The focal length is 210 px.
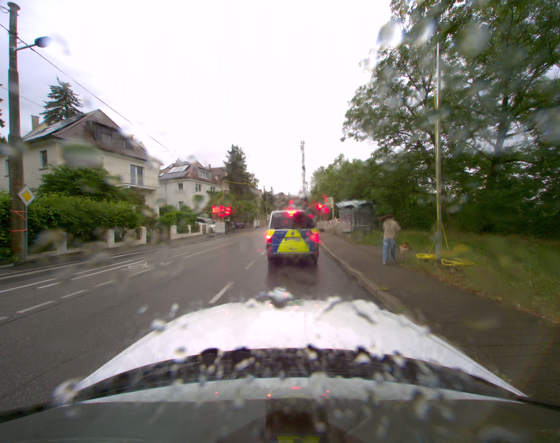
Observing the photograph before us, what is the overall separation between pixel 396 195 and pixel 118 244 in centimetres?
2098

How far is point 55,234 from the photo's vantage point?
9.19 metres

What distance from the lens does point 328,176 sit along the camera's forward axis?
34207 millimetres

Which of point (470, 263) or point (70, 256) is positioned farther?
point (70, 256)

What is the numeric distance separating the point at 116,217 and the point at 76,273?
6714 millimetres

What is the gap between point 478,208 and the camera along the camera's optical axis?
10.4m

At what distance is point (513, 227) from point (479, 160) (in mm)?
4509

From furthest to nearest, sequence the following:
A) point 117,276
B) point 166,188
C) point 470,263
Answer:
point 166,188, point 117,276, point 470,263

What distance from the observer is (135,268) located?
22.8ft

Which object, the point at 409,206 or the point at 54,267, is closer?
the point at 54,267

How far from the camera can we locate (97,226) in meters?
11.1

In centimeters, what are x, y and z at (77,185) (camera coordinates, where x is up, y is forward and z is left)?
(218, 1349, 1330)

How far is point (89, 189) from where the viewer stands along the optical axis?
13791 millimetres

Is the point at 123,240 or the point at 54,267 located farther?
the point at 123,240

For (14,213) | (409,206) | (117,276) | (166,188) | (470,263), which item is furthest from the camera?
(166,188)

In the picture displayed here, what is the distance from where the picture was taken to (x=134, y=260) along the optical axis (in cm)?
826

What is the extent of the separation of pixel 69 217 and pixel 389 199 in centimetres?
2165

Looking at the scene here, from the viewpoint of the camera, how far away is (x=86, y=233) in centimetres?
1068

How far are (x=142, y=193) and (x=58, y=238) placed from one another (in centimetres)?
1481

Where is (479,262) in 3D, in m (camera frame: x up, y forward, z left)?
(-0.86, 4.28, -3.99)

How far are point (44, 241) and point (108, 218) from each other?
9.01 feet

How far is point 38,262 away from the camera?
7900 mm

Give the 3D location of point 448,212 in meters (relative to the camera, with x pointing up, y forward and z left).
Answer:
(0.48, 12.74, -9.99)
